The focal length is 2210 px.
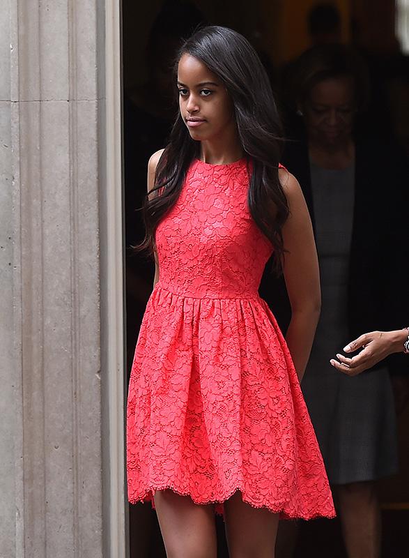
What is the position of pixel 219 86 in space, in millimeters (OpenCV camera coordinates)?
(41, -520, 5965)

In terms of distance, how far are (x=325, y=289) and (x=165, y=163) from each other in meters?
1.68

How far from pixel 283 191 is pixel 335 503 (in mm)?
2507

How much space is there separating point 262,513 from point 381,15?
2.67m

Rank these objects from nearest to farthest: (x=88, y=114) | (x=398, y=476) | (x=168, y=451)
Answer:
(x=168, y=451)
(x=88, y=114)
(x=398, y=476)

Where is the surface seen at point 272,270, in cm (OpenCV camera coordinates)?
(22, -3, 718)

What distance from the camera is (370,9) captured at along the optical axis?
816 centimetres

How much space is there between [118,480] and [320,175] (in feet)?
4.51

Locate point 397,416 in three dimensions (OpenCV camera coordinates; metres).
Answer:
(0.73, 0.52, 8.38)

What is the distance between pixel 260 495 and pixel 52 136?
1.80m

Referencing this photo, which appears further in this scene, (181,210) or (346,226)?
(346,226)

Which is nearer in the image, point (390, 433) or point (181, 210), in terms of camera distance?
point (181, 210)

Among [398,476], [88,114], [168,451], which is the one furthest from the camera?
[398,476]

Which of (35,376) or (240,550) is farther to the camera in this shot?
(35,376)

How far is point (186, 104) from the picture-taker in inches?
237

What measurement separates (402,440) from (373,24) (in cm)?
167

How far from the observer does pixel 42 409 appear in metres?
7.45

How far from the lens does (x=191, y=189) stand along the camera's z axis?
6.20 meters

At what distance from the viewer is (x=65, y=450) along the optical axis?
7449 mm

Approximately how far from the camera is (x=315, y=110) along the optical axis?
8008 millimetres

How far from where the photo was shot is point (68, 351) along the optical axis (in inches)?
291

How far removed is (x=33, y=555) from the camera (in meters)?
7.55

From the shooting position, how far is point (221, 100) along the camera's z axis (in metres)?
6.00
